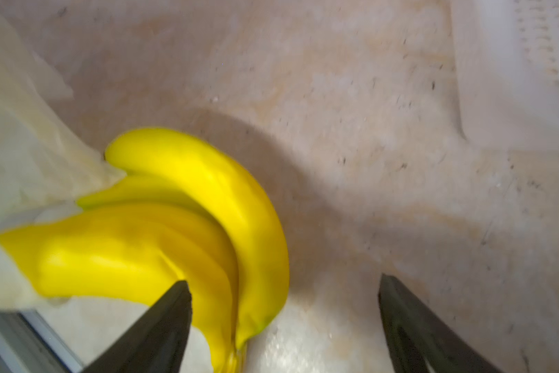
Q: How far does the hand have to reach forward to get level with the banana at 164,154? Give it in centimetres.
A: 7.6 centimetres
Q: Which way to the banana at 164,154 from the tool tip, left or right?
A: left
